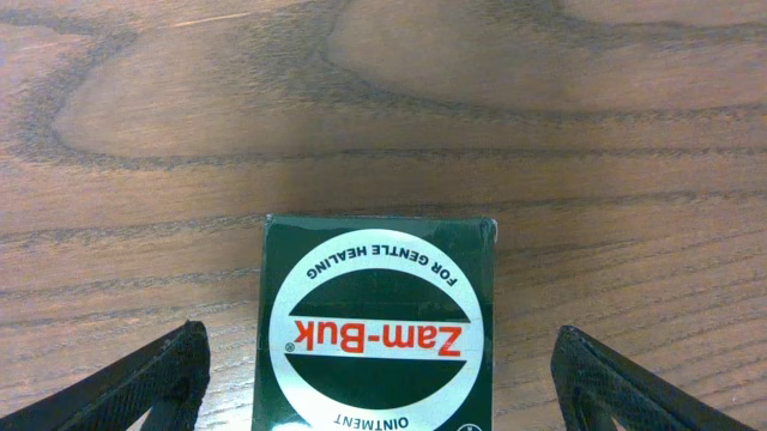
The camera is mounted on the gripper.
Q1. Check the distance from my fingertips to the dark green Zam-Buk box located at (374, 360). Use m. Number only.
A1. 0.004

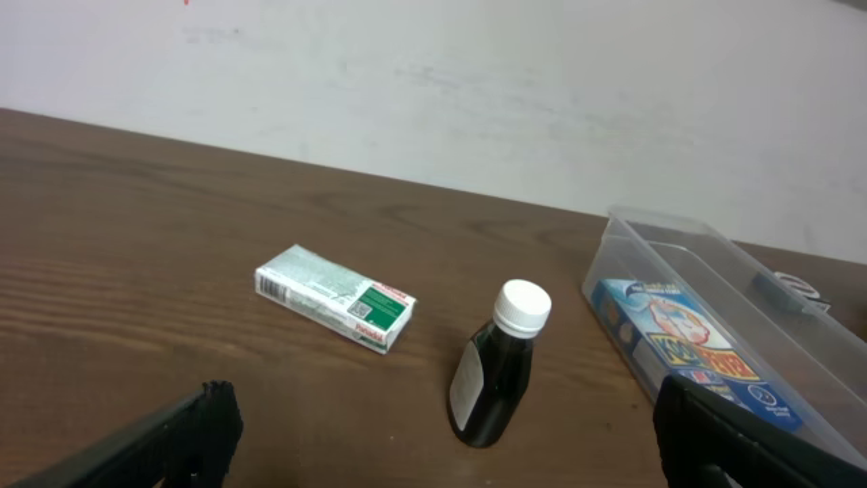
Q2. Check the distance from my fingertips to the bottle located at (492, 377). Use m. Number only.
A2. 0.175

